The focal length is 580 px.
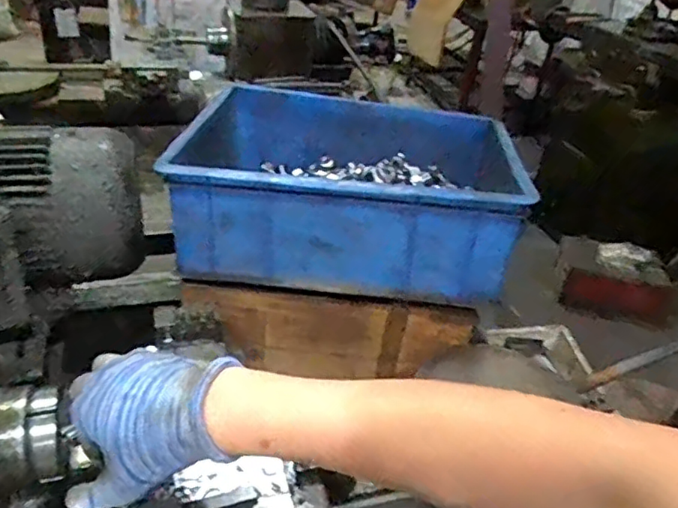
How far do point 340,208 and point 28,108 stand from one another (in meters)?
0.942

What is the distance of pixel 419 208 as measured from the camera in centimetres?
61.3

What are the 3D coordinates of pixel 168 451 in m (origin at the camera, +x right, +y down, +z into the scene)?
(-0.099, 0.115, 0.339)

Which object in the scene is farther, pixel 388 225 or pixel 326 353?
pixel 326 353

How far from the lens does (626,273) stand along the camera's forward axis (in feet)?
7.491

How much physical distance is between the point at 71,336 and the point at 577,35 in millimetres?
2318

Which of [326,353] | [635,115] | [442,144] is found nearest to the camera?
[326,353]

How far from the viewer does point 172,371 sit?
36.6 centimetres

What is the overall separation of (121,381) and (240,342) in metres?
0.370

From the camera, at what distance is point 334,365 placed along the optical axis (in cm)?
77.1

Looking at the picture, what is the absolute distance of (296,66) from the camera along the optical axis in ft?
4.405

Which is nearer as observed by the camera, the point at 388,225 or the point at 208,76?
the point at 388,225

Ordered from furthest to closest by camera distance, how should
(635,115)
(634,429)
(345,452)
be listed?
1. (635,115)
2. (345,452)
3. (634,429)

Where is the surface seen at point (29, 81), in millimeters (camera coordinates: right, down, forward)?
(-652, -364, 1229)

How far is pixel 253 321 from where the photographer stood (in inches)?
28.16

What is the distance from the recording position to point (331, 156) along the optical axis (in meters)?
0.864

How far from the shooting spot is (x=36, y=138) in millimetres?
676

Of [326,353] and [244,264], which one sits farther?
[326,353]

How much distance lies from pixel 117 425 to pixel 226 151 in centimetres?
56.9

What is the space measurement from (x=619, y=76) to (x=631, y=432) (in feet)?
7.987

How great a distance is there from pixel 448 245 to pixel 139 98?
86.3cm

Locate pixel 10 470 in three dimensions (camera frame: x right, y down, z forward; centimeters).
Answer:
(-22.7, 14.9, 40.3)

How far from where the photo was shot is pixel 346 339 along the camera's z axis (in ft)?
2.412
